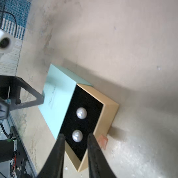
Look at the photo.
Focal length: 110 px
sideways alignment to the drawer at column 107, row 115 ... Right: 4 centimeters
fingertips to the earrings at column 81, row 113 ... 5 centimeters
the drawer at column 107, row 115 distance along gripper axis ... 4 centimeters
